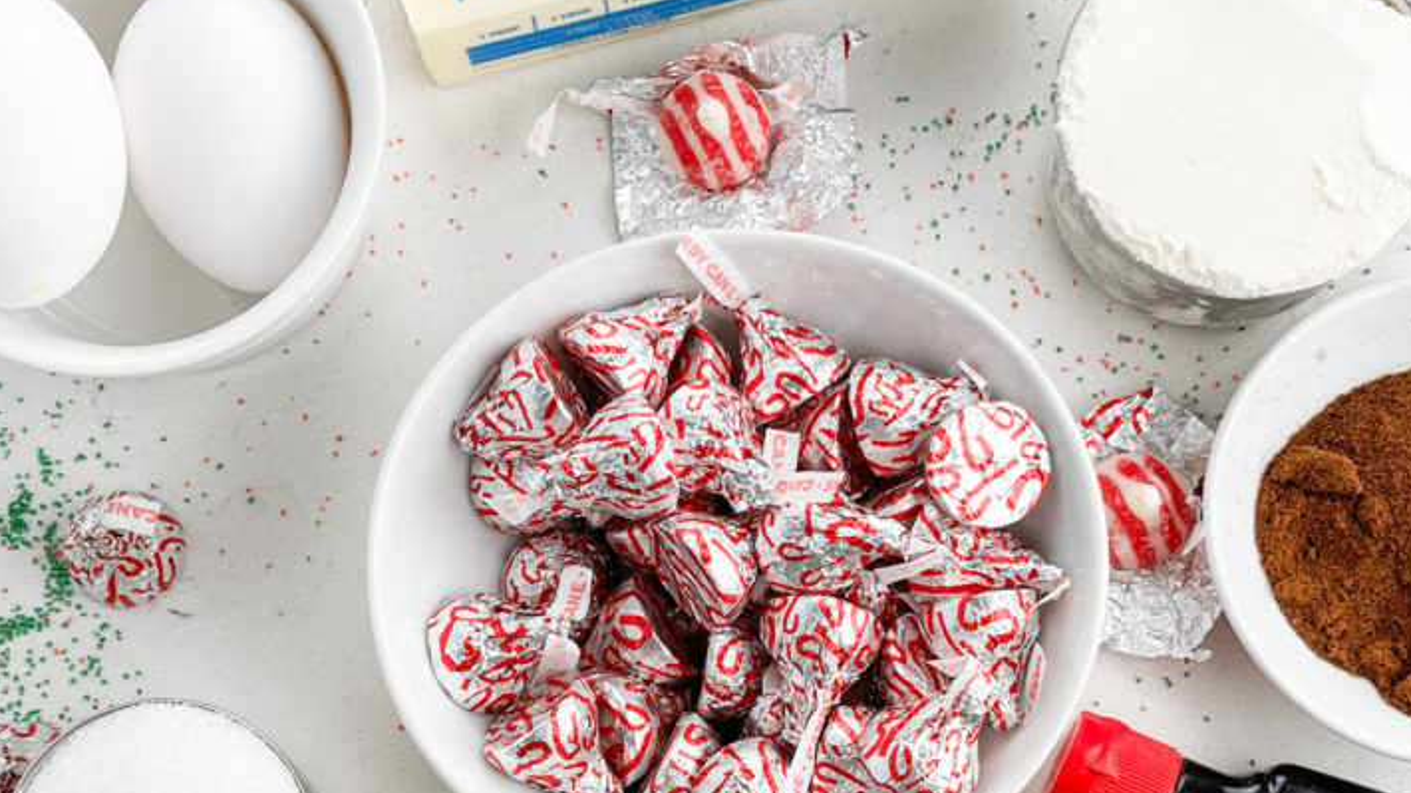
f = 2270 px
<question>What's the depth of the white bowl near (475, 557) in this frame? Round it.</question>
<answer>Around 41cm</answer>
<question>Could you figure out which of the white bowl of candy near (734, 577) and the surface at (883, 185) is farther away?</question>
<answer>The surface at (883, 185)</answer>
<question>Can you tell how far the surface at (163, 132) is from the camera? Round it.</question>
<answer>Around 38cm</answer>
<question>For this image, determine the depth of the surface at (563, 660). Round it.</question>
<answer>Around 40cm</answer>
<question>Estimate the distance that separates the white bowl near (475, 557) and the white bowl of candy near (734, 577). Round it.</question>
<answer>Around 5cm</answer>
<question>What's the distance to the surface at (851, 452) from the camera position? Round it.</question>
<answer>Around 41cm</answer>
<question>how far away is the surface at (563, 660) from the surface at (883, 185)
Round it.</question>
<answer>Around 12cm</answer>
